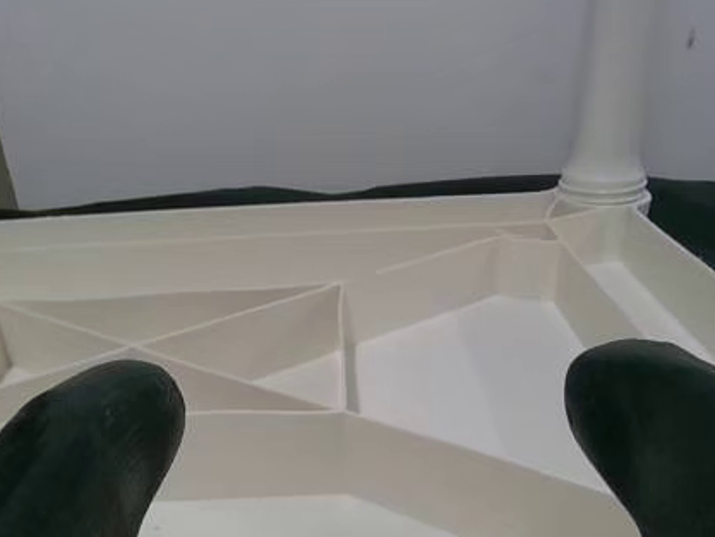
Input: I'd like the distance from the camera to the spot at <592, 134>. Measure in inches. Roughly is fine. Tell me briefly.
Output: It's roughly 18 in from the lens.
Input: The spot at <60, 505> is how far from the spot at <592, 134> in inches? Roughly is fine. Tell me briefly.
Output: Just about 17 in.
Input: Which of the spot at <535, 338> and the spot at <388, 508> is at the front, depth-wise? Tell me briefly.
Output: Should be the spot at <388, 508>.
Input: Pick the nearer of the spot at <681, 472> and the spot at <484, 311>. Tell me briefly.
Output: It's the spot at <681, 472>.
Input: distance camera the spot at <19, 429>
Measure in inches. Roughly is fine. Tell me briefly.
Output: The depth is 3 in.
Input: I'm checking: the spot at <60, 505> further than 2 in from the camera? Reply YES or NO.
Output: YES
